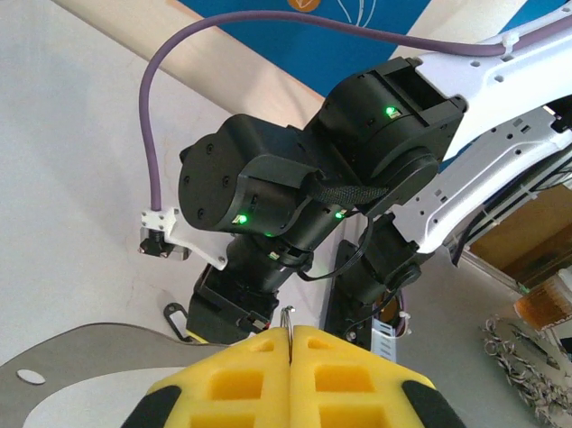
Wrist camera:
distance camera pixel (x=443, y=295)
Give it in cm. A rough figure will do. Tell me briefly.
Pixel (x=443, y=295) sits about 67 centimetres away.
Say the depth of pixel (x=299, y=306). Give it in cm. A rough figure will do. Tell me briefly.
Estimated at 48 centimetres.
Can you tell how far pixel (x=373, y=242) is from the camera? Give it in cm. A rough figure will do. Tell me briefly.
Pixel (x=373, y=242) sits about 47 centimetres away.
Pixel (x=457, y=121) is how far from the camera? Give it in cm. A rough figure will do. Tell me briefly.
I'd say 22 centimetres.
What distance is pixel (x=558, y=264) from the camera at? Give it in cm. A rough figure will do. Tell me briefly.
99 centimetres, roughly.
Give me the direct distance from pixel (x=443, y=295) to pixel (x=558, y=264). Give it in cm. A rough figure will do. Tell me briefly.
About 56 centimetres apart.
